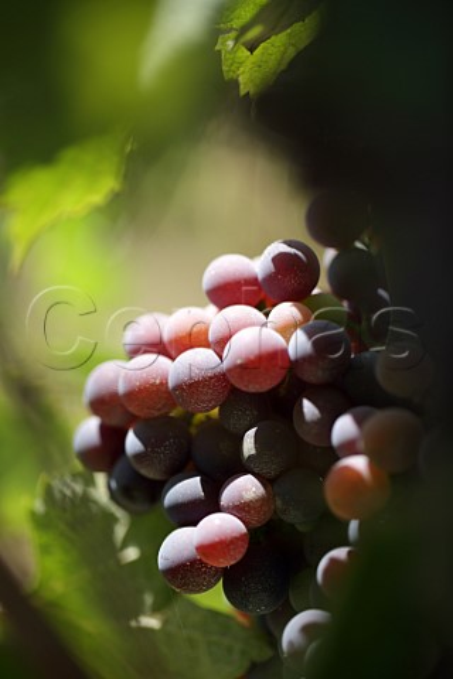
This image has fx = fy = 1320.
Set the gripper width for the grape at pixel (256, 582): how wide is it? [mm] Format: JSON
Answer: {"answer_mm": 14}
